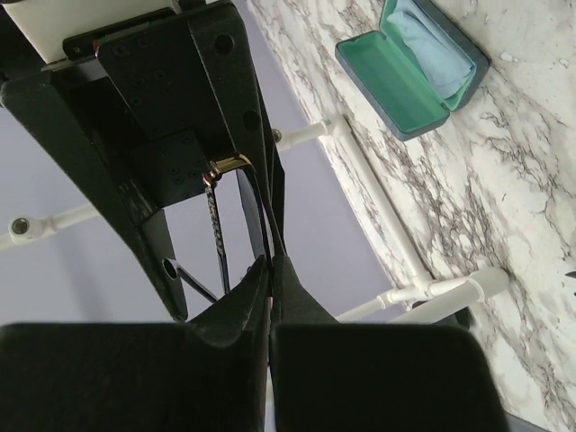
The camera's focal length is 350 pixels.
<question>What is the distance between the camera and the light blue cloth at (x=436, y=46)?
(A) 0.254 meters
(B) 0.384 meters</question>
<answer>B</answer>
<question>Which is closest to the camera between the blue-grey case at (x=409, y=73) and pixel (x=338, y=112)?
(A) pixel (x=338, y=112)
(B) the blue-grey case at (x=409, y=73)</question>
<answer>B</answer>
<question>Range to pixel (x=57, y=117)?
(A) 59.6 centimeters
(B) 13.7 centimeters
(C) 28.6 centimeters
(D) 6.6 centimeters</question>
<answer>B</answer>
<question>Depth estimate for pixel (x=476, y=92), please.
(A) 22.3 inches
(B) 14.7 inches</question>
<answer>B</answer>
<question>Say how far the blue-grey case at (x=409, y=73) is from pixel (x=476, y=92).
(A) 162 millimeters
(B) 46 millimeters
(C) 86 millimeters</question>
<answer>C</answer>
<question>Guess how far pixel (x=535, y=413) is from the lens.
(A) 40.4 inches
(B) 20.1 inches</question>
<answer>B</answer>
